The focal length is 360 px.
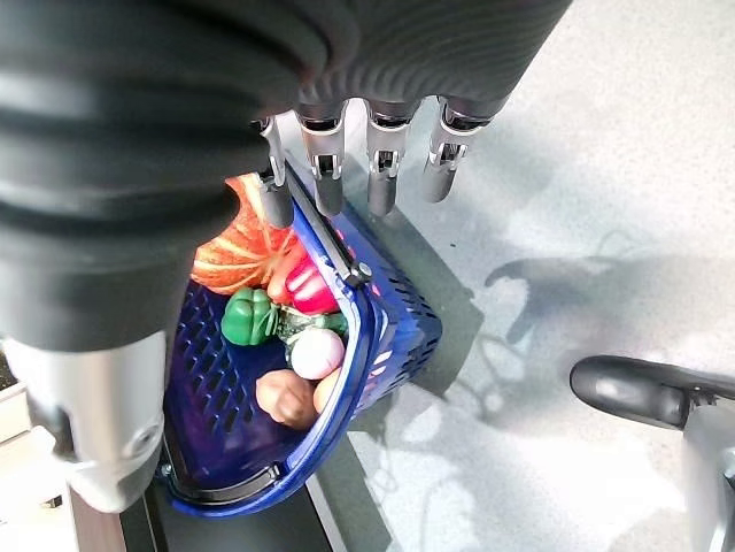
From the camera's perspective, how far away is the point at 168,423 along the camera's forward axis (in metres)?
0.40

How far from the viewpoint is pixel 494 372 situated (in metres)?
0.55

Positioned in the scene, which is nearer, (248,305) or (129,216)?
(129,216)

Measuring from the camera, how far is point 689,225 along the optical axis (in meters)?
0.45

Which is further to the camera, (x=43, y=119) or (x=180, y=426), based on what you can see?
(x=180, y=426)

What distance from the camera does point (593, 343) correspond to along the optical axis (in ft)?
1.61

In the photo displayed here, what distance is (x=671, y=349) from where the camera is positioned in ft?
1.48

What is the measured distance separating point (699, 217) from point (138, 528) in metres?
0.69

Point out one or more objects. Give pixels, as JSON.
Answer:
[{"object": "basket", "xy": [371, 345]}, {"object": "orange pumpkin wedge", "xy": [236, 260]}, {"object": "green pepper", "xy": [247, 315]}]

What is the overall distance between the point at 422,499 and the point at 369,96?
0.66m

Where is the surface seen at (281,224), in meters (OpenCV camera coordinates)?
(-0.031, -0.031, 0.168)

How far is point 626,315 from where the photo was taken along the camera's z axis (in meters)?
0.47

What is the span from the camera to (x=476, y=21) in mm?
66

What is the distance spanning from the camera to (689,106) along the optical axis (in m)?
0.45

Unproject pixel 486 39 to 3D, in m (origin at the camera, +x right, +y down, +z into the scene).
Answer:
(0.027, -0.049, 0.071)

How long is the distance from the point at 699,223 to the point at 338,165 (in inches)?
20.16

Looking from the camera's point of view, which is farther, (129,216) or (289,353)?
(289,353)
